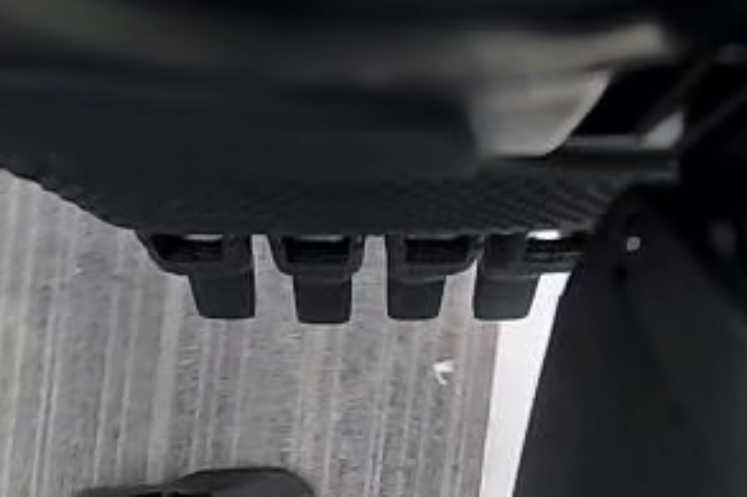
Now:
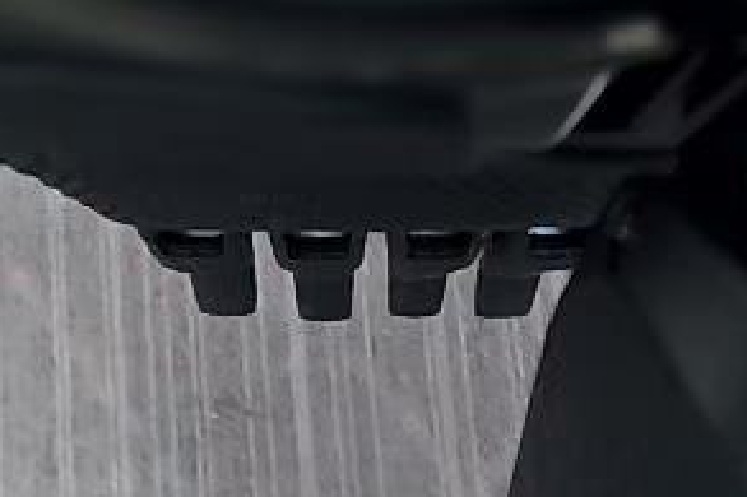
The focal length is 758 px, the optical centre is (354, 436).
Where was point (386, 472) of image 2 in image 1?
[247, 378]
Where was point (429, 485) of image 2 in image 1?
[285, 400]
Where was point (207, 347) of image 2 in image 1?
hidden
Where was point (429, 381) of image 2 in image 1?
hidden
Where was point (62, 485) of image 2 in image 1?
out of view
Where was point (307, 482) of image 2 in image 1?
[165, 370]
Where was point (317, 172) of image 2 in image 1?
on the gripper
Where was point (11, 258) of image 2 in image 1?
out of view
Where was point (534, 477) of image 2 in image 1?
on the gripper
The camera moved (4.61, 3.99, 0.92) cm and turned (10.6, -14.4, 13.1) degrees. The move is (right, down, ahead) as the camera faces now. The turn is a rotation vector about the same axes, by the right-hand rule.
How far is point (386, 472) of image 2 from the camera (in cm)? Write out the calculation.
Same point in image 1: (247, 378)
Lens distortion: small
With the camera's turn undone = (247, 378) rotated by (-10.6, 14.4, -13.1) degrees = (443, 522)
Parallax in x = 443 - 386 = 57 px
Pixels from centre = 443 - 354 = 89 px
Depth = (focal length * move right - pixels from centre * move ahead) / parallax = (758 * 4.61 - 89 * 0.92) / 57 = (3494.38 - 81.88) / 57 = 3412.5 / 57 = 59.9 cm
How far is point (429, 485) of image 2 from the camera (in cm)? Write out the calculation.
Same point in image 1: (285, 400)
Lens distortion: small
With the camera's turn undone = (285, 400) rotated by (-10.6, 14.4, -13.1) degrees = (486, 536)
Parallax in x = 486 - 429 = 57 px
Pixels from centre = 486 - 354 = 132 px
Depth = (focal length * move right - pixels from centre * move ahead) / parallax = (758 * 4.61 - 132 * 0.92) / 57 = (3494.38 - 121.44) / 57 = 3372.94 / 57 = 59.2 cm
